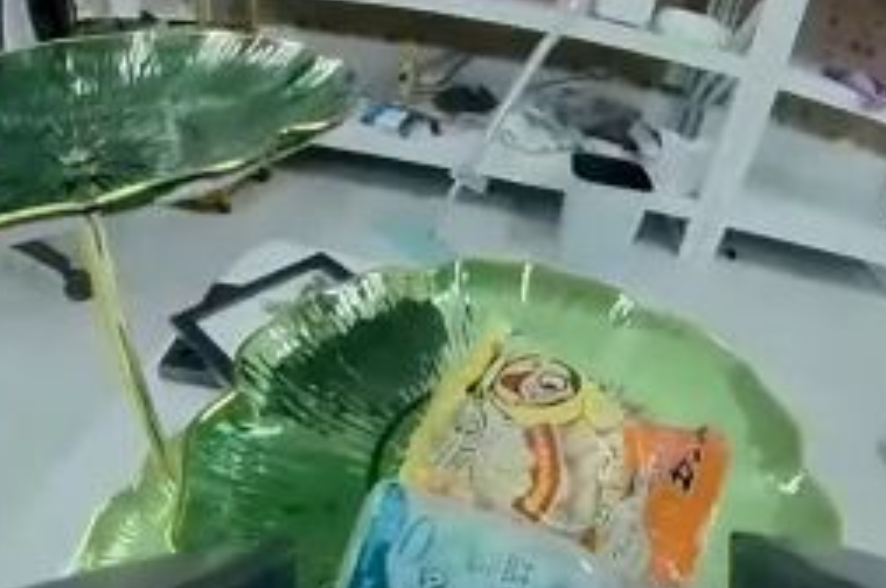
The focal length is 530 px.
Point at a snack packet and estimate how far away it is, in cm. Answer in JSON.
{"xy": [523, 439], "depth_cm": 15.8}
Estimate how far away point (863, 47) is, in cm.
171.5
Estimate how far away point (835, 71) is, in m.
1.37
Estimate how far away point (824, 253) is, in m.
1.82
